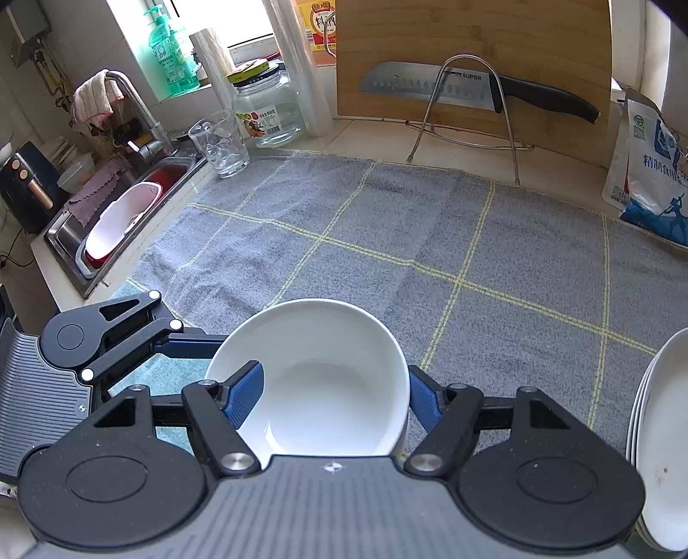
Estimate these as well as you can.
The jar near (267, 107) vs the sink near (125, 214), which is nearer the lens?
jar

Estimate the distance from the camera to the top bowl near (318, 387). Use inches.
6.0

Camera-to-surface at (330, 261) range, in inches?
12.7

